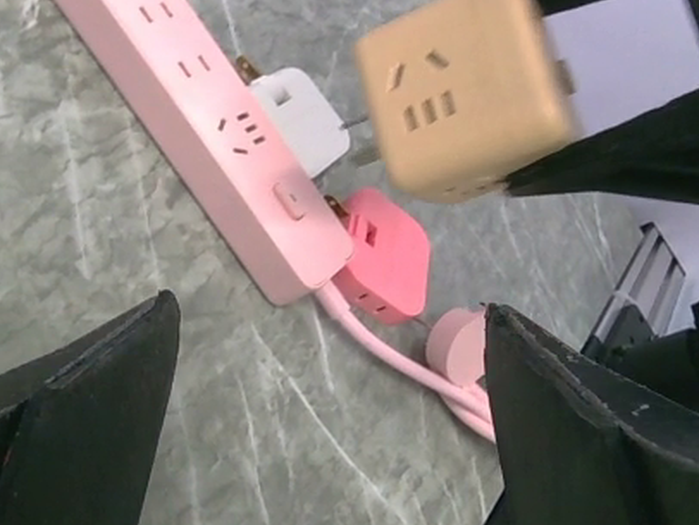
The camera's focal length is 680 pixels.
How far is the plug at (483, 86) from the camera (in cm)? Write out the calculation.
Real span ≈ 5.8 cm
Edge pixels: (374, 134), (553, 57)
Span in the image = sqrt((553 - 374)^2 + (134 - 57)^2) = 195 px
Depth = focal length * real span / span in the image = 680 * 5.8 / 195 = 20.2 cm
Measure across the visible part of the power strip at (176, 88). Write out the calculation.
Real span ≈ 4.9 cm
Edge pixels: (138, 116), (225, 53)
Span in the image = sqrt((225 - 138)^2 + (116 - 53)^2) = 107 px
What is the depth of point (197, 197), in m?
0.294
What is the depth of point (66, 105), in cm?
27.0
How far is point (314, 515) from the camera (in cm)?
27.0
